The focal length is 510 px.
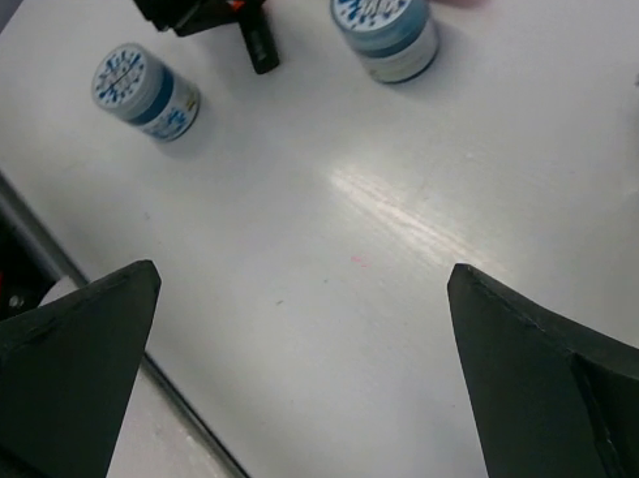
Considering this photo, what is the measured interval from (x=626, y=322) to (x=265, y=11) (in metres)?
0.385

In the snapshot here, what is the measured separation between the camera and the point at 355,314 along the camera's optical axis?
1.216 feet

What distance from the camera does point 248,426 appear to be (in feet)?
1.271

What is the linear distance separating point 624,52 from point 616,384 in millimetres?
342

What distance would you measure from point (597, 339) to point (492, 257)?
0.846 ft

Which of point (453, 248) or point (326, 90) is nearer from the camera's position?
point (453, 248)

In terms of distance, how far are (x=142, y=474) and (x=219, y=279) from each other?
16.5 cm

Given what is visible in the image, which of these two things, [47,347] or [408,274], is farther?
[408,274]

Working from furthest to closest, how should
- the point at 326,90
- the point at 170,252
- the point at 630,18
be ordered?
the point at 170,252 → the point at 326,90 → the point at 630,18

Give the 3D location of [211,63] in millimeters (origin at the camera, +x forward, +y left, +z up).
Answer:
(478, 103, 168)

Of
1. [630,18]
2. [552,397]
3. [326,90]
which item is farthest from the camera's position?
[326,90]

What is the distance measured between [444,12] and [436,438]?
12.23 inches

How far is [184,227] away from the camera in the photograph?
1.478ft

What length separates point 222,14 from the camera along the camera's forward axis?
43.5cm

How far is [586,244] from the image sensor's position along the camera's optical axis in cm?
31.8

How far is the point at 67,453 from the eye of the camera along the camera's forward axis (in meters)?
0.101

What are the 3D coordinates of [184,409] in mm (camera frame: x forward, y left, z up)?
(414, 107, -135)

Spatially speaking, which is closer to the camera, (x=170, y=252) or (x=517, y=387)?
(x=517, y=387)

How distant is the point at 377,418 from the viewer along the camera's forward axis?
1.148 feet

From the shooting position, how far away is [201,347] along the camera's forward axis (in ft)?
1.375

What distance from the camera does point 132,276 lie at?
0.132 m

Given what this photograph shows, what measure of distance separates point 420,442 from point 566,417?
0.278 meters

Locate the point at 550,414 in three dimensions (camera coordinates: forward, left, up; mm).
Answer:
(84, -38, -29)
